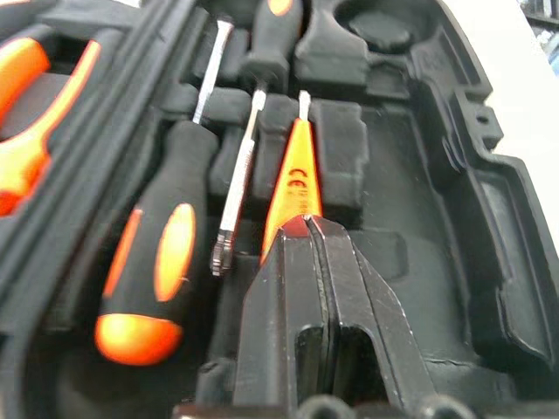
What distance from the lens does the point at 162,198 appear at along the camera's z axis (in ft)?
0.35

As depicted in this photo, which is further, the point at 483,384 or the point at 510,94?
the point at 510,94

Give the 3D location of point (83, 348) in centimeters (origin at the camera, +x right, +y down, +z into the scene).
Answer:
(-5.0, 3.5, 8.8)

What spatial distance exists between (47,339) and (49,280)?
1.4cm

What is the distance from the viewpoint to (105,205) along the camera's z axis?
105mm

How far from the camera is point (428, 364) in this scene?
98 mm

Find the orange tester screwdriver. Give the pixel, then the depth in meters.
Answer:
(293,174), 0.118 meters

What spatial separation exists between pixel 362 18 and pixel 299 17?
4.0 cm

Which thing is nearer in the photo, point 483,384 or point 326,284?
point 326,284

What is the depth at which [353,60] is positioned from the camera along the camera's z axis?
6.38 inches

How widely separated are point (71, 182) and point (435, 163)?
131mm

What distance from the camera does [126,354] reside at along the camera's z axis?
0.276 ft

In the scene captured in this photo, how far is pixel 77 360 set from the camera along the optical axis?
0.09m

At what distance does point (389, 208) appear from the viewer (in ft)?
0.43

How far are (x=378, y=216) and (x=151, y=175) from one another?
0.271 feet

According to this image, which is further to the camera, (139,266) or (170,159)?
(170,159)

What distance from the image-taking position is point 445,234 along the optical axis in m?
0.13

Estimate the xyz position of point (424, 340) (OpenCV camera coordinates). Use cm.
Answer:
(4.3, 3.8, 10.3)
